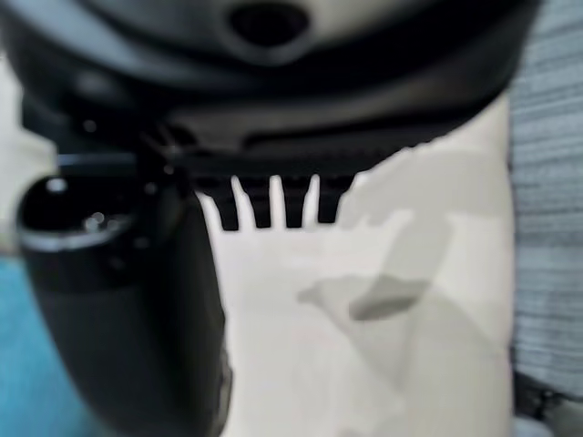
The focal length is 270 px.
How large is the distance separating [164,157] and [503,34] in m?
0.067

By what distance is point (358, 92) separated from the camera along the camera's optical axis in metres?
0.047

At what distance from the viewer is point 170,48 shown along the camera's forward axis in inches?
1.55

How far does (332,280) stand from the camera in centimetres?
26.9

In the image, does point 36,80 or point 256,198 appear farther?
point 256,198

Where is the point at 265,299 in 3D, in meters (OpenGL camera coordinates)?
(-0.028, -0.081, -0.310)

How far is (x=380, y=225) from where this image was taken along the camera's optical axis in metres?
0.254

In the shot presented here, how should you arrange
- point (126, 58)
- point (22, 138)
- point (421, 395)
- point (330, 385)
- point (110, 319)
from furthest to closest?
1. point (22, 138)
2. point (330, 385)
3. point (421, 395)
4. point (110, 319)
5. point (126, 58)

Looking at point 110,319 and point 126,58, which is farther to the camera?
point 110,319

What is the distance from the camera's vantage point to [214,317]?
0.096 metres

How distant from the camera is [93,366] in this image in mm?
71

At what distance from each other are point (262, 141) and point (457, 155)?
25.0 cm

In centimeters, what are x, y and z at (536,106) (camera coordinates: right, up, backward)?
(48.6, 23.9, -53.8)

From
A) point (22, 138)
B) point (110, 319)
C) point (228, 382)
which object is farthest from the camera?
point (22, 138)

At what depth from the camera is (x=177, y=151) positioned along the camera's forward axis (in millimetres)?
61

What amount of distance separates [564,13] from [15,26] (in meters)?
0.882

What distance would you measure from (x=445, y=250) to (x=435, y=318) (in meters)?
0.055

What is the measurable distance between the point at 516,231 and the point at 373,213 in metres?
0.430

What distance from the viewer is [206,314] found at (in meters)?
0.090

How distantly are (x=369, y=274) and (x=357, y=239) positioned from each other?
0.035 metres

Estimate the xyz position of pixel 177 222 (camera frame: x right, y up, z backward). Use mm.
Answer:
(-29, 1, -71)

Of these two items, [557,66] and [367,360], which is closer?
[367,360]

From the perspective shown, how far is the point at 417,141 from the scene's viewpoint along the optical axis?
6.2 centimetres
